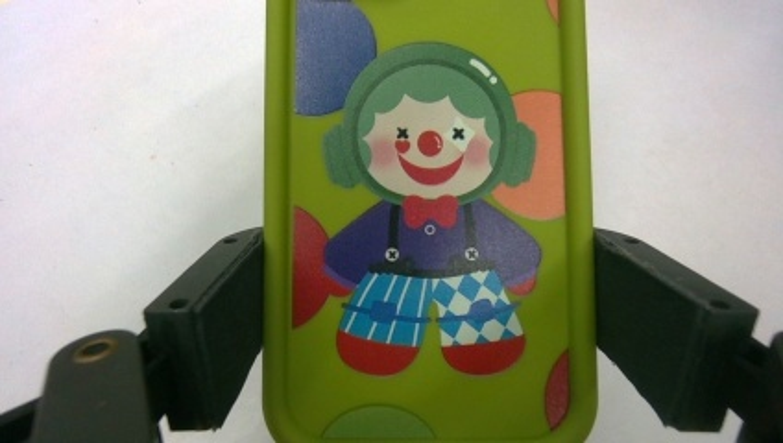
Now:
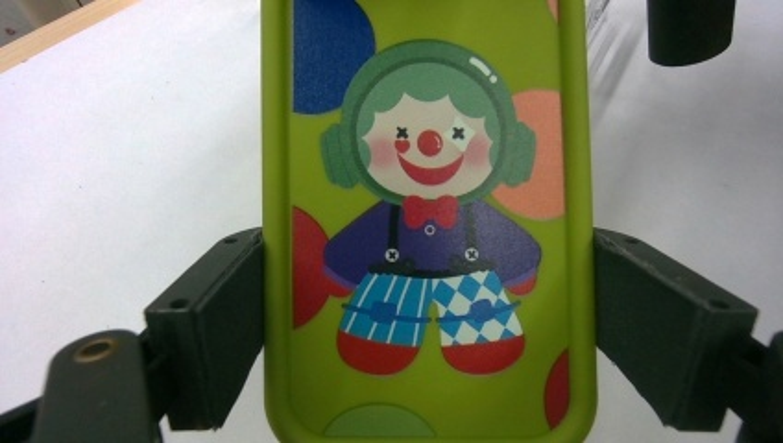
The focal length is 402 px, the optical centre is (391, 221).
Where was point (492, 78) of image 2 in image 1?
moved
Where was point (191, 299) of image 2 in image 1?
on the gripper
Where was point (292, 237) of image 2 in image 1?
moved
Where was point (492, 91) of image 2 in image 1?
moved
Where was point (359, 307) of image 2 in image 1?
moved
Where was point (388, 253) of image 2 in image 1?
moved
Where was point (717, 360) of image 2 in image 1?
on the gripper
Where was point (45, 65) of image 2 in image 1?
out of view
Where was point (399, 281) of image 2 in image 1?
moved
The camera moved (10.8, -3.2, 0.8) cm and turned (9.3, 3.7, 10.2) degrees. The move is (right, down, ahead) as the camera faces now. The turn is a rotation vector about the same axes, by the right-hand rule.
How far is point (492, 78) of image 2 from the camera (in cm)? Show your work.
In image 1: it moved, so can't triangulate
Depth ≈ 8.4 cm
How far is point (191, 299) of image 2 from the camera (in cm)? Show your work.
In image 1: it moves with the camera, so can't triangulate
Depth ≈ 6.2 cm
